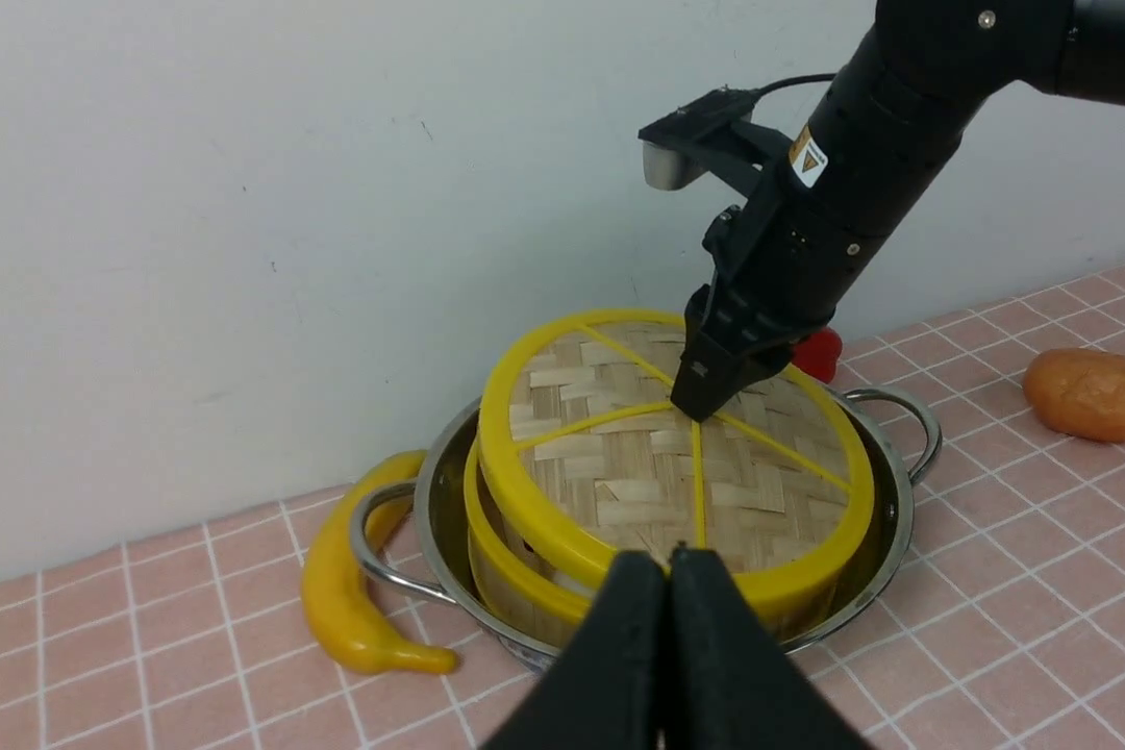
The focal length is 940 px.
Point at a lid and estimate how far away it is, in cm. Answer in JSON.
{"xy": [616, 477], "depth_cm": 46.9}
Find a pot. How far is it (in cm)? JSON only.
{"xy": [435, 488], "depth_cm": 51.3}
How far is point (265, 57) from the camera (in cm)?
47.2
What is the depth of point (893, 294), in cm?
79.1
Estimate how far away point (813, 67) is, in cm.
62.8
